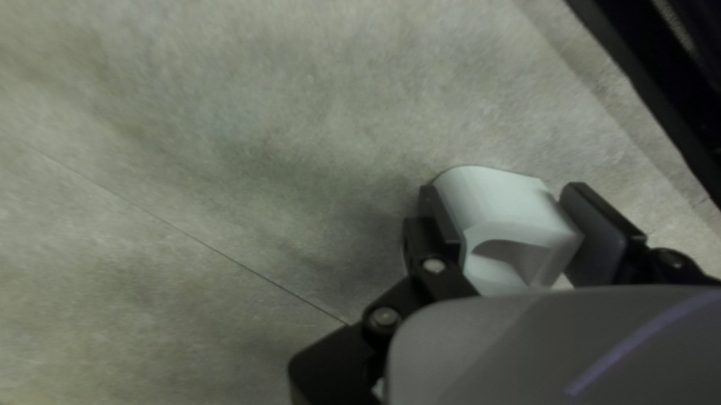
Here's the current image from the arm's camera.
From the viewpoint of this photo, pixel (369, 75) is 13.8 cm away.
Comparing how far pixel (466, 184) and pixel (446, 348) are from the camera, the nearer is pixel (446, 348).
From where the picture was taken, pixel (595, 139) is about 15.3 cm away.
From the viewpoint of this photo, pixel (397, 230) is 17.8 cm away.
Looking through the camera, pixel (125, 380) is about 24.7 cm away.
